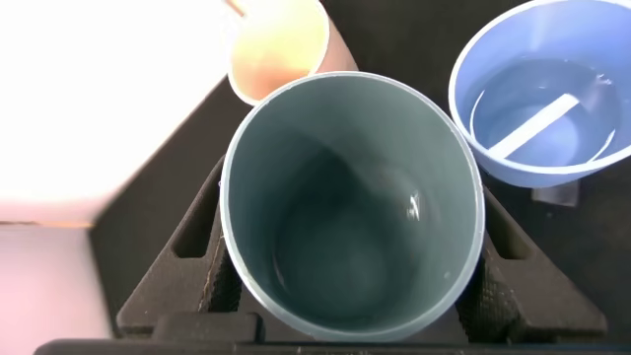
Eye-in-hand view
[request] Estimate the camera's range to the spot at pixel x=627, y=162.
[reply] 7.4 inches
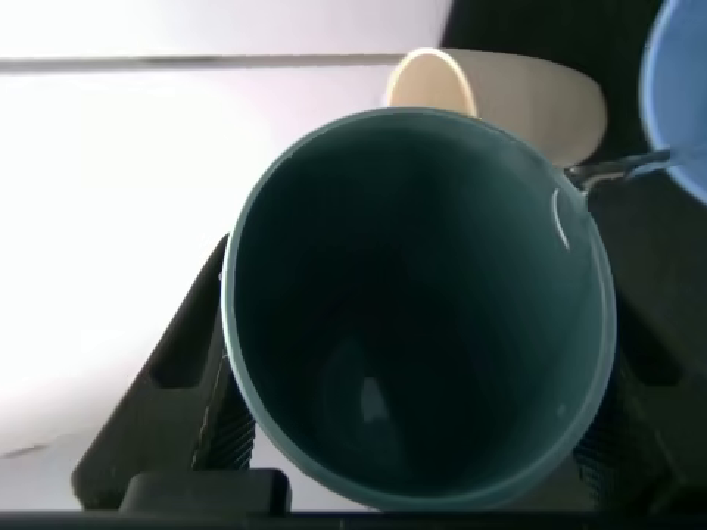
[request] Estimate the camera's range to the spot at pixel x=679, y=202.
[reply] 9.0 inches
